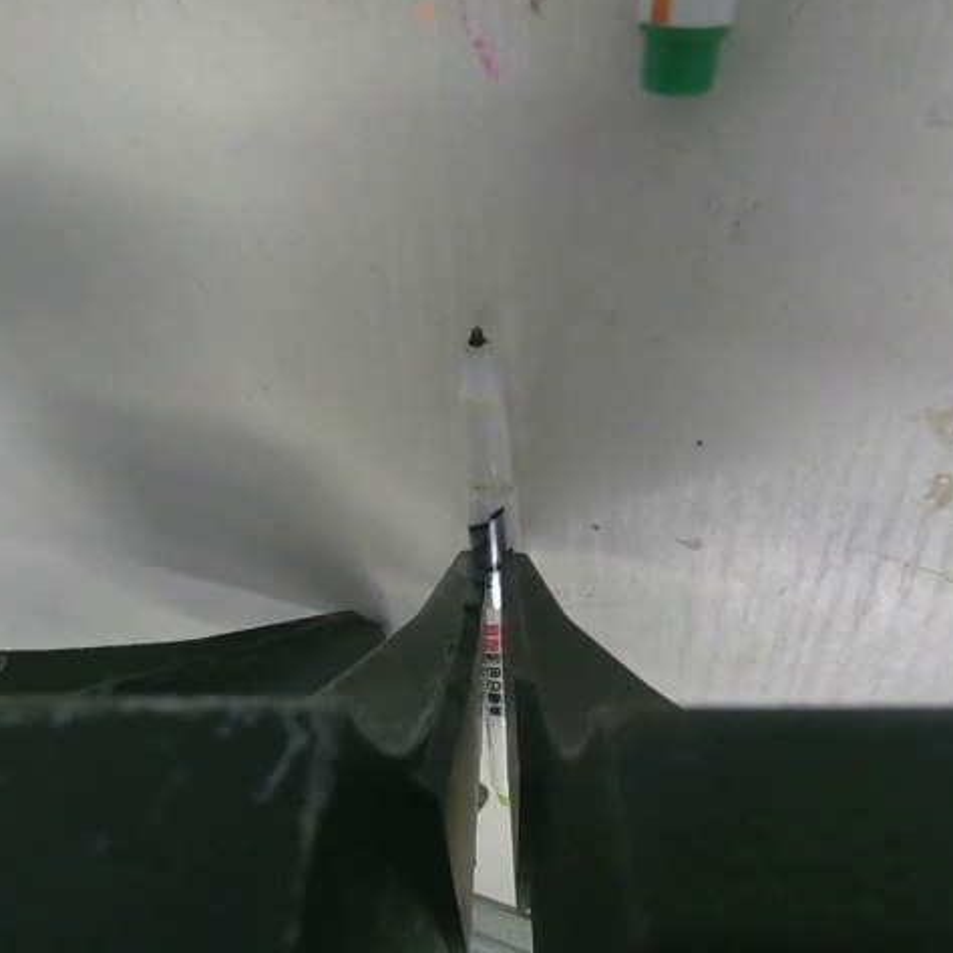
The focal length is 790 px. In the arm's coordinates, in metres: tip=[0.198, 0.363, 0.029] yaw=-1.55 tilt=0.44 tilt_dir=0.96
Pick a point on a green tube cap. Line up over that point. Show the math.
Green tube cap: pixel (680, 63)
Spot straight below the gripper: (511, 537)
Error right in the image ≈ 0.024 m
Error up in the image ≈ 0.089 m
Image right, in the arm's axes = (cos(yaw), sin(yaw)) = (cos(-1.55), sin(-1.55)) = (0.021, -1.000)
Image up, in the arm's axes = (-sin(yaw), cos(yaw)) = (1.000, 0.021)
Move = error right × image right + error up × image up = 0.024 × (0.021, -1.000) + 0.089 × (1.000, 0.021) = (0.090, -0.022) m
New position = tip + move = (0.198, 0.363) + (0.090, -0.022) = (0.288, 0.341) m
Distance to move = √(0.090² + (-0.022)²) = 0.093 m
Lined up before the move (within 0.02 m)? 0.093 ≥ 0.02, so no
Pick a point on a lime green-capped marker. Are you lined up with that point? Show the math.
Lime green-capped marker: pixel (684, 19)
Spot straight below the gripper: (511, 537)
Error right in the image ≈ 0.024 m
Error up in the image ≈ 0.093 m
Image right, in the arm's axes = (cos(yaw), sin(yaw)) = (cos(-1.55), sin(-1.55)) = (0.021, -1.000)
Image up, in the arm's axes = (-sin(yaw), cos(yaw)) = (1.000, 0.021)
Move = error right × image right + error up × image up = 0.024 × (0.021, -1.000) + 0.093 × (1.000, 0.021) = (0.094, -0.022) m
New position = tip + move = (0.198, 0.363) + (0.094, -0.022) = (0.292, 0.341) m
Distance to move = √(0.094² + (-0.022)²) = 0.097 m
Lined up (within 0.02 m)? 0.097 ≥ 0.02, so no
